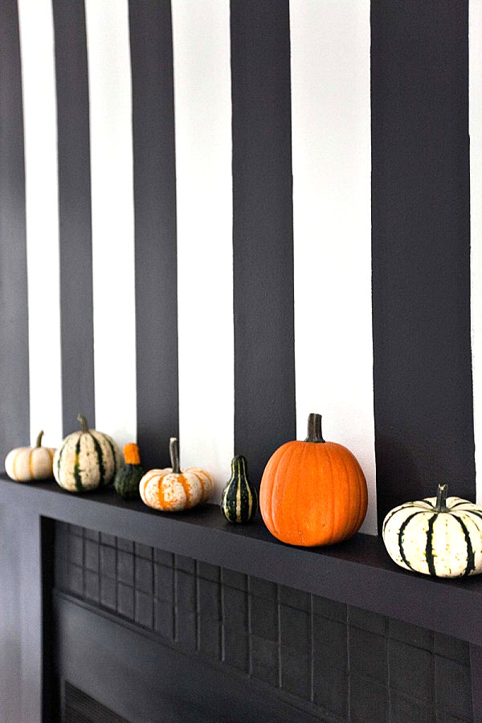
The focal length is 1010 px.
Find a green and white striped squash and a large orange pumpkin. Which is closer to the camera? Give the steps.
Green and white striped squash: pixel (86, 459), depth ≈ 190.6 cm
Large orange pumpkin: pixel (312, 491), depth ≈ 147.5 cm
Comparison: 147.5 < 190.6
Closer to the camera: large orange pumpkin
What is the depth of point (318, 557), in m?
1.477
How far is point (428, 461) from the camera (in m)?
1.505
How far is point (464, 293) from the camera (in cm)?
146.5
